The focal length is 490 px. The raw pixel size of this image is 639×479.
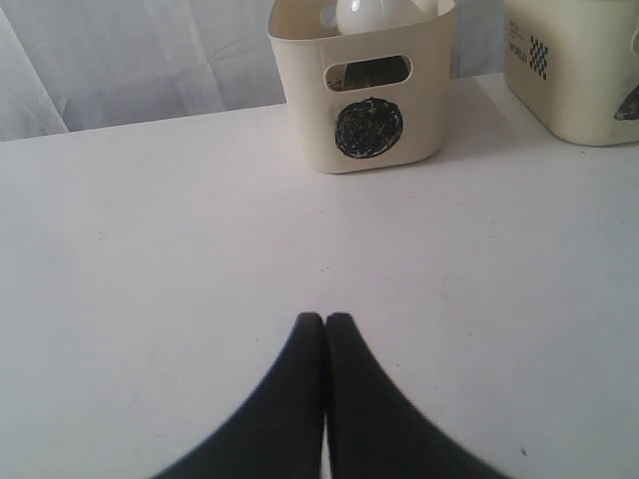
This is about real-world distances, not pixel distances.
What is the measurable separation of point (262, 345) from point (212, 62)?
1.746 ft

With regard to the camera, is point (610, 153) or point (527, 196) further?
point (610, 153)

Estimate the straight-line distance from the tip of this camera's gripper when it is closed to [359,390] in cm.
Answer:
3.9

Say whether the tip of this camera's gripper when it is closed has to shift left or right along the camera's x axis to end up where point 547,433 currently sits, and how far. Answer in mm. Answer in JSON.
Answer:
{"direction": "right", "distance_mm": 117}

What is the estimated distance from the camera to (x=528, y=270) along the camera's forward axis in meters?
0.36

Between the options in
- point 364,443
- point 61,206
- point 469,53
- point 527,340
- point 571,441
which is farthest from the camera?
point 469,53

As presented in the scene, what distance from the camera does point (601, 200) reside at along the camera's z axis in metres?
0.42

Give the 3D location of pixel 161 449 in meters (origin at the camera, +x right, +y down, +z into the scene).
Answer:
(-0.089, 0.132, 0.281)

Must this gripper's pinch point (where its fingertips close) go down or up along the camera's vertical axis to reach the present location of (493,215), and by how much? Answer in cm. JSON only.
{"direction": "up", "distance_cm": 3.4}

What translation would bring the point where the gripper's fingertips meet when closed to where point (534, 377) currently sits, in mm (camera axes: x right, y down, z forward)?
(123, 61, 167)

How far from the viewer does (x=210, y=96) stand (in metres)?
0.77

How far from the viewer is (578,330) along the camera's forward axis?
31.0 centimetres

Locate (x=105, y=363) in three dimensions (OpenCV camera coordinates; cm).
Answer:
(-14.7, 10.1, 34.3)

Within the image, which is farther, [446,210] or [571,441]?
[446,210]

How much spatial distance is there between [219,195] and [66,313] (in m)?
0.19

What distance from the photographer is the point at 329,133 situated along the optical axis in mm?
476

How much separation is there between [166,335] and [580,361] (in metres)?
0.27

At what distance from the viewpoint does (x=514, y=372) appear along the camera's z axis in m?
0.29

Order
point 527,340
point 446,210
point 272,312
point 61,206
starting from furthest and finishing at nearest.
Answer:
point 61,206 > point 446,210 > point 272,312 > point 527,340

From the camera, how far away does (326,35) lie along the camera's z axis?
648 millimetres

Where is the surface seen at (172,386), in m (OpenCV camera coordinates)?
(-0.094, 0.108, 0.317)

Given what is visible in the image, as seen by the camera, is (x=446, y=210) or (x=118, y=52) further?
(x=118, y=52)

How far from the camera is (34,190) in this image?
1.941ft

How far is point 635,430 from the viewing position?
0.830 ft

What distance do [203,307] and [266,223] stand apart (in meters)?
0.12

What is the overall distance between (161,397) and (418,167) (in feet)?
1.07

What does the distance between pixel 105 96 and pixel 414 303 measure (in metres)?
0.64
